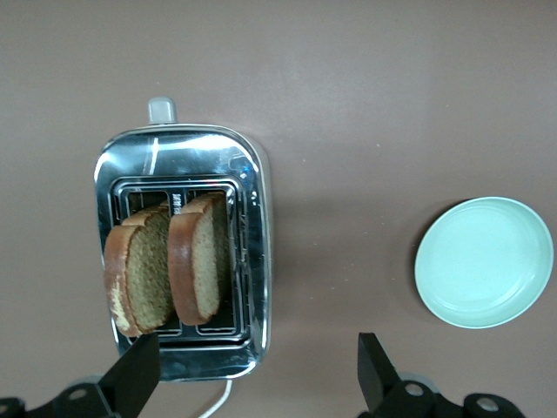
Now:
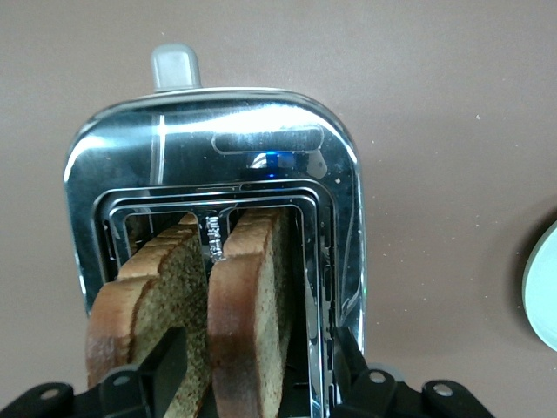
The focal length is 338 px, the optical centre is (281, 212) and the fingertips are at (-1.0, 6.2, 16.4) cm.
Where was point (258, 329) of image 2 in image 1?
[195, 250]
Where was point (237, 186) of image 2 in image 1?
[191, 177]
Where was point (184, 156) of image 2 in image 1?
[162, 159]
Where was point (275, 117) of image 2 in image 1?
[210, 141]
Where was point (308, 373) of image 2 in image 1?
[232, 294]
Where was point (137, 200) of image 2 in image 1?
[134, 184]
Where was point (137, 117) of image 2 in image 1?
[137, 138]
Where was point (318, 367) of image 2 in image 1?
[238, 290]
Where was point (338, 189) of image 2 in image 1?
[246, 180]
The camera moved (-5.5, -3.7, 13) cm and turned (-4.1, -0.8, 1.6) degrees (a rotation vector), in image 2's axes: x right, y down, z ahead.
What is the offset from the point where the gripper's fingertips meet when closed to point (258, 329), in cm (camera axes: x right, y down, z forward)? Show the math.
Same point in image 1: (195, 250)
Lens distortion: small
Corrected for the turn = (195, 250) rotated by (4.1, 0.8, -1.6) degrees = (201, 228)
Shift in y = 228 − 329 = -101 px
Pixels from centre = 228 − 212 = 16 px
Depth = (focal length × move down − pixels from centre × move ahead) ÷ shift = (338 × (-3.7) − 16 × 13) ÷ (-101) = (-1250.6 − 208) ÷ (-101) = -1458.6 ÷ (-101) = 14.4 cm
Right of the camera = (x − centre x) × depth ÷ focal length = (258 − 281) × 14.4 ÷ 338 = -1.0 cm
Down from the camera = (y − centre y) × depth ÷ focal length = (329 − 212) × 14.4 ÷ 338 = 5.0 cm
Offset = (right, down, depth) − fingertips = (-1.0, 5.0, 14.4) − (-1.0, 6.2, 16.4) = (0.0, -1.2, -2.0) cm
Between the fingers? maybe
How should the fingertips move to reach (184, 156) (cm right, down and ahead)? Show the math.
Same point in image 1: (162, 159)
Lens distortion: small, but the shift is too small to rely on once the turn is undone
Estimated depth ≈ 15.4 cm
Right of the camera = (x − centre x) × depth ÷ focal length = (184 − 281) × 15.4 ÷ 338 = -4.4 cm
Down from the camera = (y − centre y) × depth ÷ focal length = (156 − 212) × 15.4 ÷ 338 = -2.6 cm
Offset = (right, down, depth) − fingertips = (-4.4, -2.6, 15.4) − (-1.0, 6.2, 16.4) = (-3.4, -8.8, -1.0) cm
Between the fingers? no
